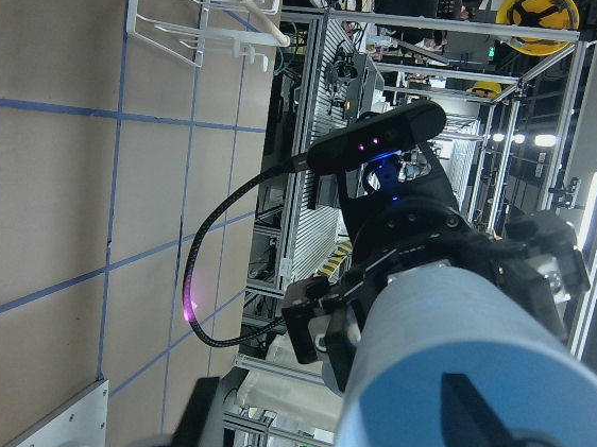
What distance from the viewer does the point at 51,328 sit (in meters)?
0.68

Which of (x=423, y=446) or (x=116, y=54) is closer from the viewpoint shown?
(x=423, y=446)

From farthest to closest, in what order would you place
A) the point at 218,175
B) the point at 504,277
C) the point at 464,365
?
the point at 218,175, the point at 504,277, the point at 464,365

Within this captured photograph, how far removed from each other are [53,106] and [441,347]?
60.5 cm

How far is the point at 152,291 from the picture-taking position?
93.6cm

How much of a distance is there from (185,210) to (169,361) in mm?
335

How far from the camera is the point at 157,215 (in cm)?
90.0

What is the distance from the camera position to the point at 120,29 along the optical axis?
698 millimetres

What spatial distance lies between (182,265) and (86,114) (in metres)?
0.45

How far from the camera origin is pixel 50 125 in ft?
1.98

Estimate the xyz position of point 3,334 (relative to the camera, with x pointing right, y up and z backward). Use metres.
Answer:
(-0.356, -0.135, -0.591)

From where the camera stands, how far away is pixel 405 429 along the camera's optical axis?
0.14m

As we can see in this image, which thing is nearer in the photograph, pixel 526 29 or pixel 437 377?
pixel 437 377

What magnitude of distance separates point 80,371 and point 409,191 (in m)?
0.66

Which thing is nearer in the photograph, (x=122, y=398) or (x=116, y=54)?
(x=116, y=54)

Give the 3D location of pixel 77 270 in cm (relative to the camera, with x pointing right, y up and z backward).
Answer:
(-31.8, -6.7, -70.4)

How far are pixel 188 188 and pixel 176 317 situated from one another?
0.938ft

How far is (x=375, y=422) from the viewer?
13.7 centimetres

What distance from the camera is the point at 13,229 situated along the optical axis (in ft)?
1.89

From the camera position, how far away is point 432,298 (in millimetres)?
163

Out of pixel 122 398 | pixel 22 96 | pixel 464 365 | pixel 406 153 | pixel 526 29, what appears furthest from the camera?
pixel 526 29

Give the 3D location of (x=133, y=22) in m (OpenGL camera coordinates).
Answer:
(-0.242, 0.294, -0.715)

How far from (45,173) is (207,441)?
0.58m
